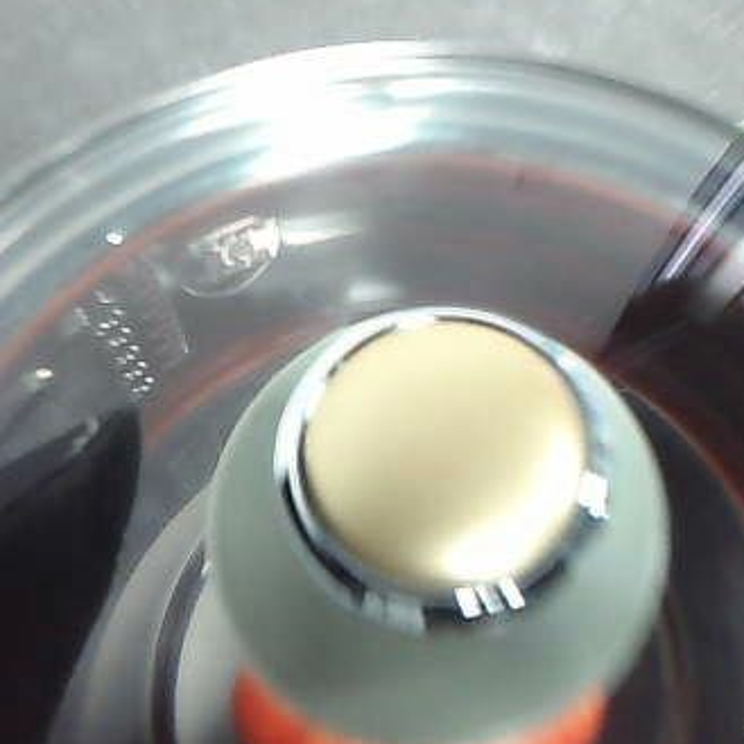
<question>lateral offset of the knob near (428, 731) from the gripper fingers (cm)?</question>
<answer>left: 0.8cm</answer>
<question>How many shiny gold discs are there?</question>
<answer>There is one shiny gold disc.</answer>
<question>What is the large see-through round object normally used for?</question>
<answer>It is normally used to cover a pot or pan while cooking.</answer>
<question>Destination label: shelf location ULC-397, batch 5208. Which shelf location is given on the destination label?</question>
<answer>The shelf location is ULC-397.</answer>
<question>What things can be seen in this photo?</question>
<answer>A glass lid with a knob, and dark gripper fingers</answer>
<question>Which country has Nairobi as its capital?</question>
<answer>Kenya</answer>
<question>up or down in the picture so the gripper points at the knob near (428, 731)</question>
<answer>down</answer>
